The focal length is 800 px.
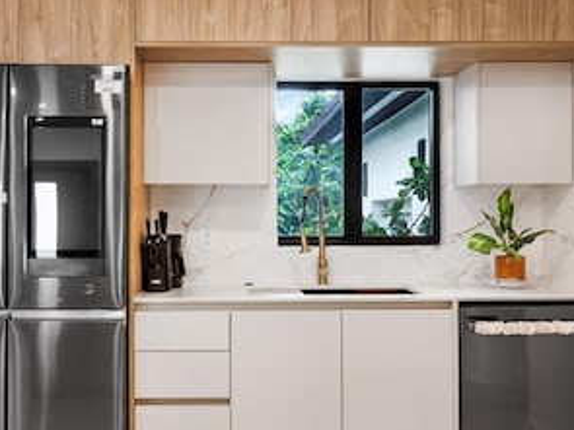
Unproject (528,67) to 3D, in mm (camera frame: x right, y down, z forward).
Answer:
(1094, -673, 3706)

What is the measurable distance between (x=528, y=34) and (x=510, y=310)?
1.15m

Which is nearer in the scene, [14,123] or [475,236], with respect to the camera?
[14,123]

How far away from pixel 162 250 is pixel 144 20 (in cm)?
101

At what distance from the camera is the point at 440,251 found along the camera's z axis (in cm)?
409

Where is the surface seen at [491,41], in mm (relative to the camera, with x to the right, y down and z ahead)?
(845, -720, 3377)

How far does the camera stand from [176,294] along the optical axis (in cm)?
350

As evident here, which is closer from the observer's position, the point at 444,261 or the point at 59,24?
the point at 59,24

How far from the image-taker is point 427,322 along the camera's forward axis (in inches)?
134

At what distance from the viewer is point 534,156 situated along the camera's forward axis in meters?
3.71

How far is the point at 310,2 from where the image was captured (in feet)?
11.0

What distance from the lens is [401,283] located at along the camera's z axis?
4043mm

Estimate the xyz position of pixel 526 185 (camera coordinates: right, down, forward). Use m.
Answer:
(1.17, -0.14, 4.00)

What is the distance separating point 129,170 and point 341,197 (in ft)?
4.22

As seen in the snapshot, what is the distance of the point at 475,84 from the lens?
146 inches

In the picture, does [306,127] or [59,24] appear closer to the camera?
[59,24]

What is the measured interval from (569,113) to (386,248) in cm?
107

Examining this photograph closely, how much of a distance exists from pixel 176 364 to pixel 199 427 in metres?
0.28

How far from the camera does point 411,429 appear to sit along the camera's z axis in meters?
3.38

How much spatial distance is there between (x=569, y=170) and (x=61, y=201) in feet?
7.43

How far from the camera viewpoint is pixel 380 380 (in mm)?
3378
